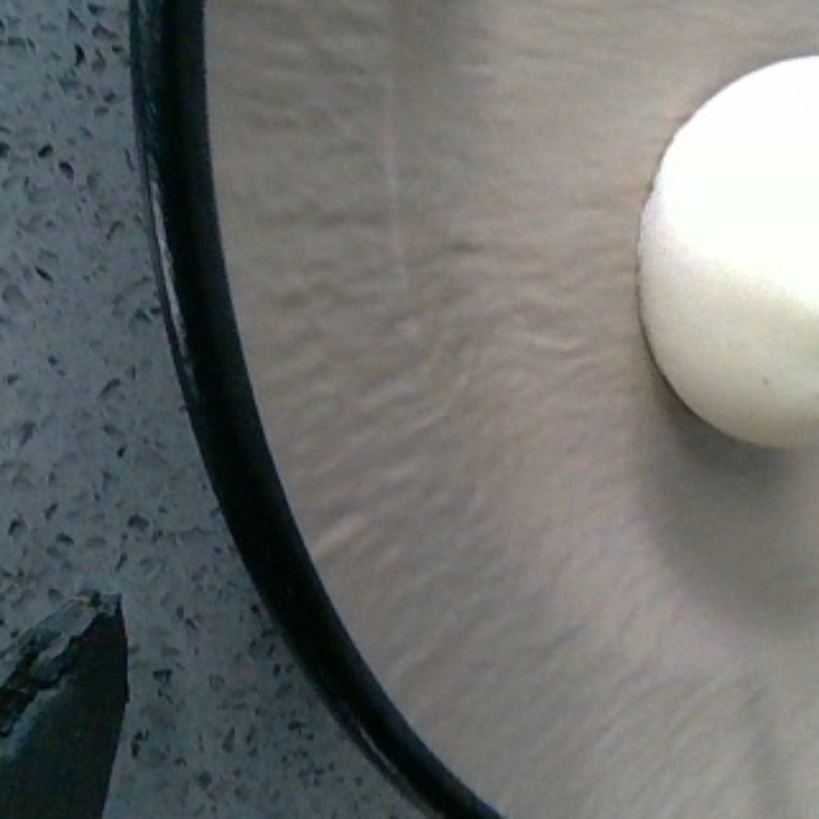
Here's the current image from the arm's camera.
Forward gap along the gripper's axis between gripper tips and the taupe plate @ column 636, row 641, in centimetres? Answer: Roughly 2.9 centimetres ahead of the tips.
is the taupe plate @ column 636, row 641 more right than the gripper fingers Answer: yep
